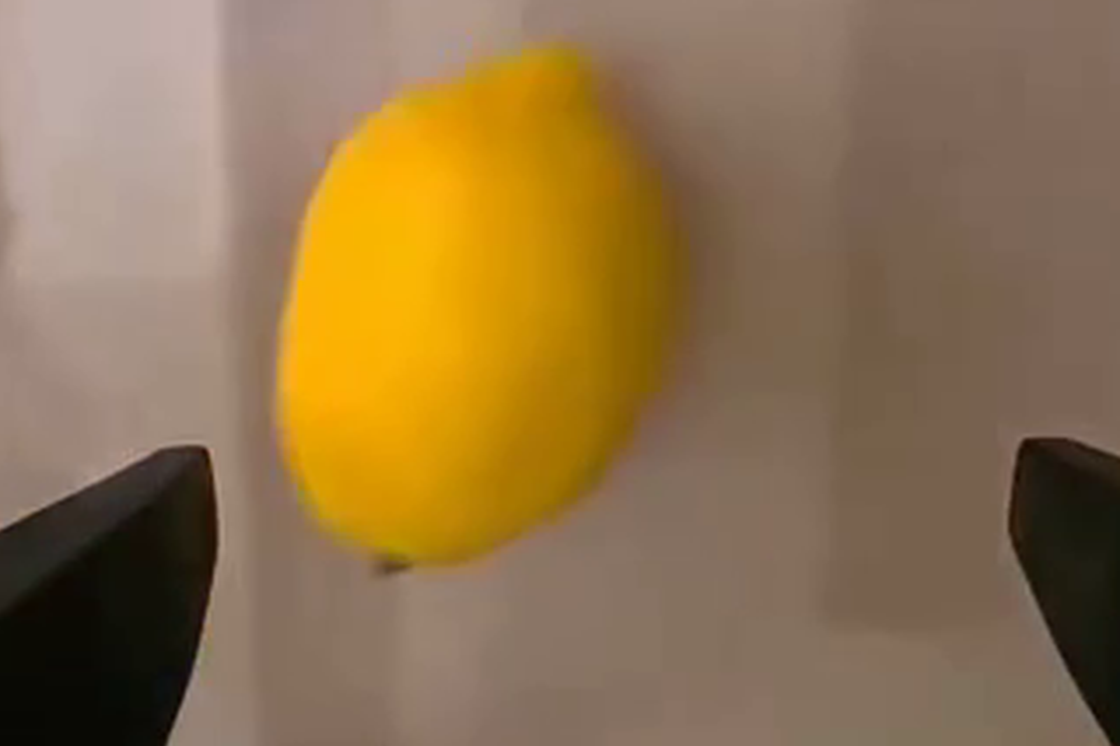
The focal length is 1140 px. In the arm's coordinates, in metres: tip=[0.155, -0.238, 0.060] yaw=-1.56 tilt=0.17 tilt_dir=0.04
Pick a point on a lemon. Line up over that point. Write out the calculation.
Lemon: at (481, 309)
Spot straight below the gripper: (588, 418)
Error right in the picture ≈ -0.013 m
Error up in the picture ≈ 0.014 m
Picture right, in the arm's axes = (cos(yaw), sin(yaw)) = (cos(-1.56), sin(-1.56)) = (0.011, -1.000)
Picture up, in the arm's axes = (-sin(yaw), cos(yaw)) = (1.000, 0.011)
Move = error right × picture right + error up × picture up = -0.013 × (0.011, -1.000) + 0.014 × (1.000, 0.011) = (0.014, 0.013) m
Target = tip + move = (0.155, -0.238) + (0.014, 0.013) = (0.169, -0.225) m
Distance to move = √(0.014² + 0.013²) = 0.019 m
Lined up to begin with (within 0.02 m)? 0.019 < 0.02, so yes
